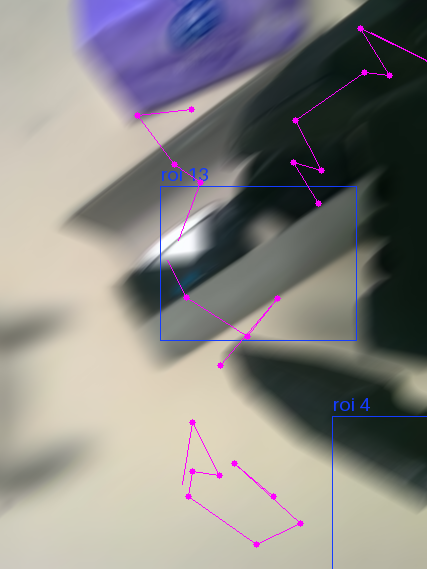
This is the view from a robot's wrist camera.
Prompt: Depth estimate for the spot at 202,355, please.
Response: around 191 mm

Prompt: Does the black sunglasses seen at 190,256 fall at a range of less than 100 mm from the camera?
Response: no

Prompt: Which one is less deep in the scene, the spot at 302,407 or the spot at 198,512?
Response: the spot at 302,407

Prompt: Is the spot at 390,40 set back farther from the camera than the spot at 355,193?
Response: no

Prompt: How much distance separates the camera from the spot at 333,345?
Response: around 172 mm

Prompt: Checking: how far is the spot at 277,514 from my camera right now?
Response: around 162 mm

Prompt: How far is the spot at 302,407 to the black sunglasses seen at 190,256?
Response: around 127 mm

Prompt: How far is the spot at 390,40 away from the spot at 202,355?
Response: around 154 mm

